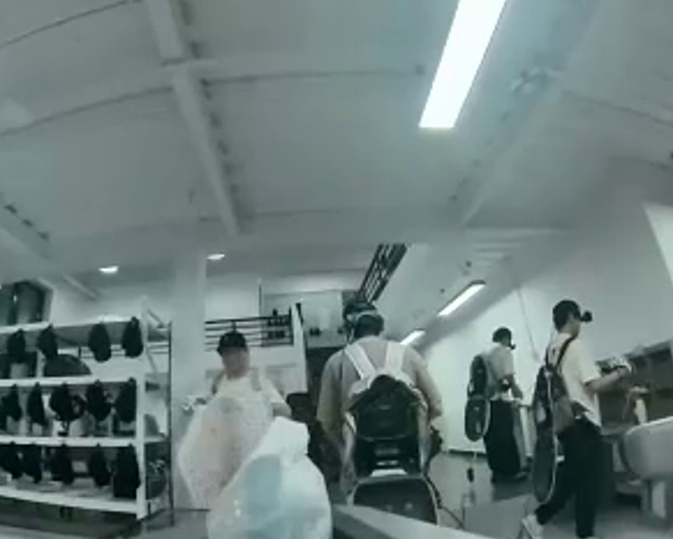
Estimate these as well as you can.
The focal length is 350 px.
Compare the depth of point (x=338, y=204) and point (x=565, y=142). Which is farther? point (x=338, y=204)
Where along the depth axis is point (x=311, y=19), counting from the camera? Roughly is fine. 1.6 m
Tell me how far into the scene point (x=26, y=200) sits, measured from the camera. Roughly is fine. 2.2 m
